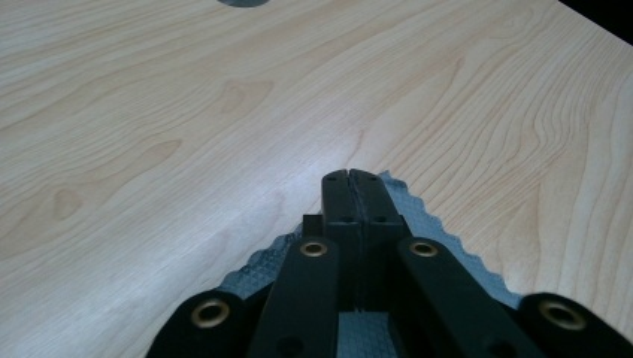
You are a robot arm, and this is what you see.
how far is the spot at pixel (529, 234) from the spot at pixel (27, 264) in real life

24.2 centimeters

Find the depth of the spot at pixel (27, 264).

13.4 centimeters

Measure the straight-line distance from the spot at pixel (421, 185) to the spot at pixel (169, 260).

13.5 centimeters

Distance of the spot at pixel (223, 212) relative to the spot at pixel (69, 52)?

13.9 centimeters

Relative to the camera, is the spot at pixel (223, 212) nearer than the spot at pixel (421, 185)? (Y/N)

Y

